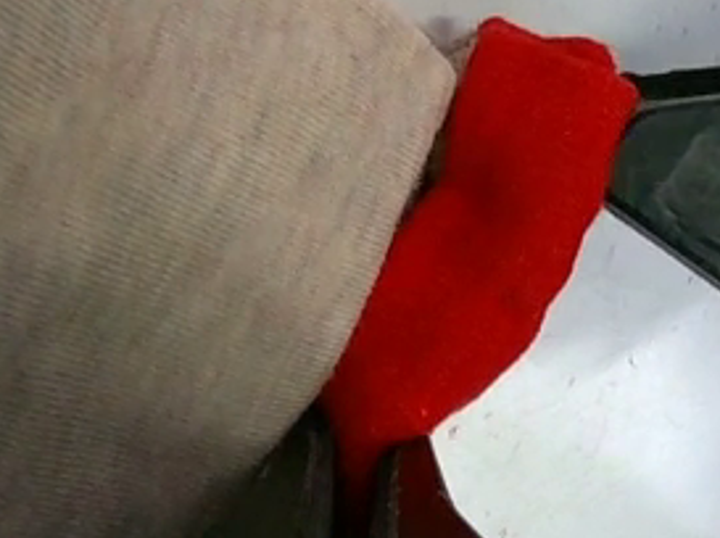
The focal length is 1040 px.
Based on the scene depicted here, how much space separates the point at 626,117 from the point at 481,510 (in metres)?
0.107

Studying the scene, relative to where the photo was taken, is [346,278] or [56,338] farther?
[346,278]

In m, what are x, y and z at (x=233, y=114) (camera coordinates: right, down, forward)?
(-0.014, -0.017, 0.115)

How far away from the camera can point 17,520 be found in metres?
0.113

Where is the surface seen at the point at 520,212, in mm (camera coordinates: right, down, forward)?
(21, -7, 133)

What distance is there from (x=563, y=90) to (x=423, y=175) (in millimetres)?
21

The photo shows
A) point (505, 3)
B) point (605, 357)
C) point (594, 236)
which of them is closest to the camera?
point (505, 3)

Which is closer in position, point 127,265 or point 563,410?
point 127,265

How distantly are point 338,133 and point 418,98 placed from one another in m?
0.013

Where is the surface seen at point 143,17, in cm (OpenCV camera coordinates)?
(-2.1, -2.5, 10.5)

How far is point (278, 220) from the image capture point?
12.2 cm

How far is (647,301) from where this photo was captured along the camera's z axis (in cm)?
24.7

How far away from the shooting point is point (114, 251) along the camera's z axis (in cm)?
11.0

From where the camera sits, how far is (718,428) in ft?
1.056

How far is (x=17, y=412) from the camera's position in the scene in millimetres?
108

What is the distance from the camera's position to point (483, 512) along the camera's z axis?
0.704 ft

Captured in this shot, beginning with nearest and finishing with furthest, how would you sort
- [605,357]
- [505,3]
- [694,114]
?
[694,114]
[505,3]
[605,357]

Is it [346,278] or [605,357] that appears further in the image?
[605,357]

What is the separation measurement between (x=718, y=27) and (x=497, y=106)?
0.400ft

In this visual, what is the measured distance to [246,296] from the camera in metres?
0.122

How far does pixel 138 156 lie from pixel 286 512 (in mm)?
40

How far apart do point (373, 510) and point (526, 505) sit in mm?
132

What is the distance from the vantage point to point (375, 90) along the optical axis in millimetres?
127
